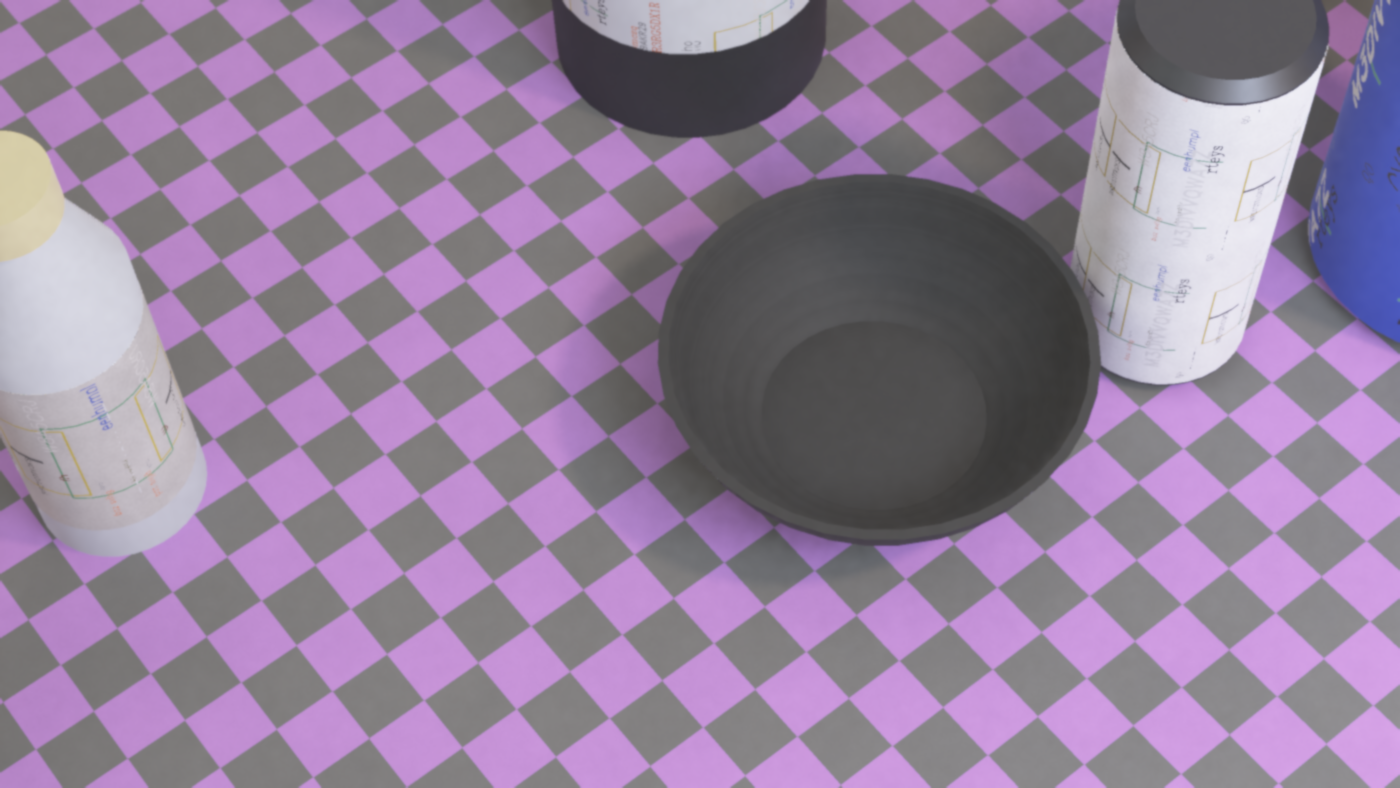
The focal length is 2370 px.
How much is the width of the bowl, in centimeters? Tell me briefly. roughly 12.2 cm
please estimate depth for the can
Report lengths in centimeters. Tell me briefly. Around 60.7 cm.
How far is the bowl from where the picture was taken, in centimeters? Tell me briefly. I'd say 69.5 cm.
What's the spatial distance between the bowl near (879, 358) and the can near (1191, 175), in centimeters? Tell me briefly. Looks like 12.3 cm.
